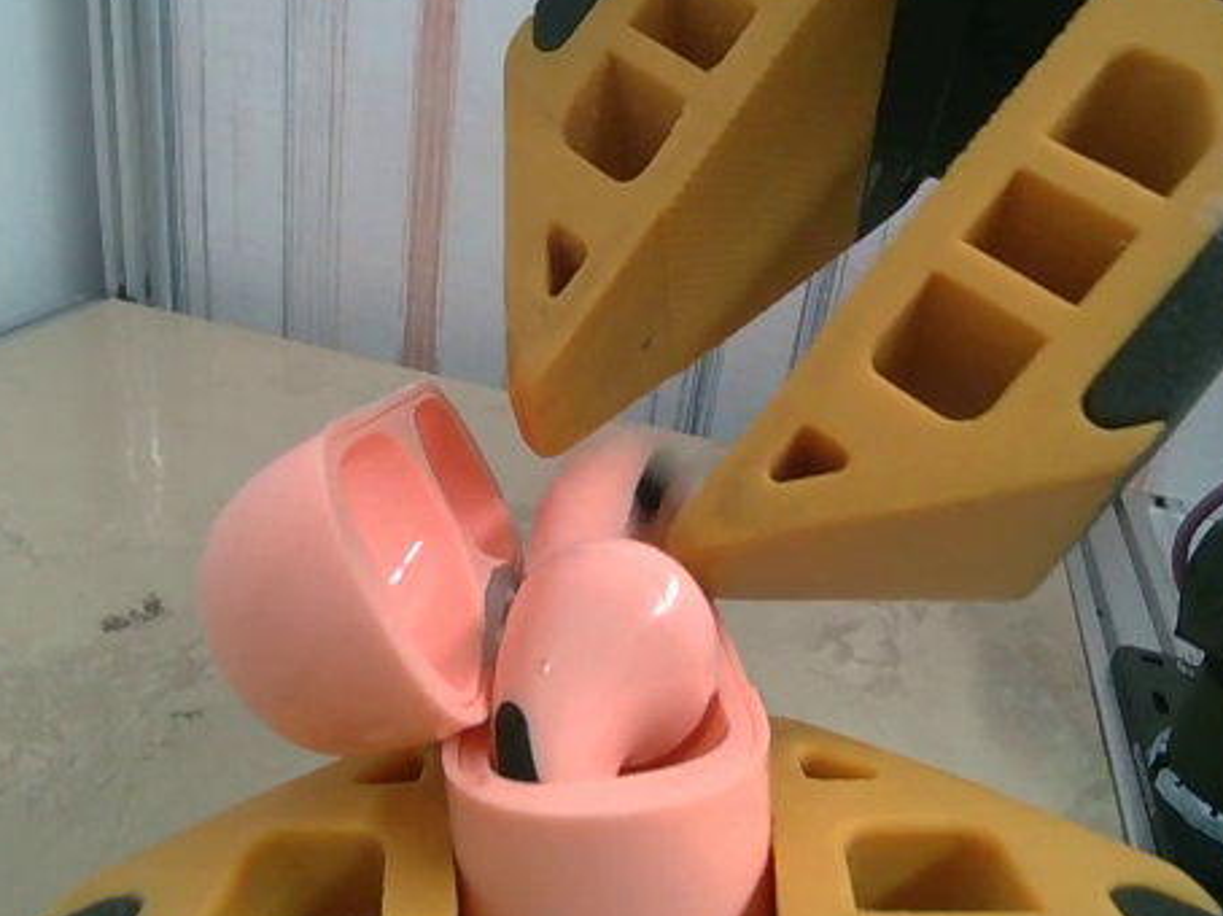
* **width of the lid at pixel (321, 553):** 2.1 cm
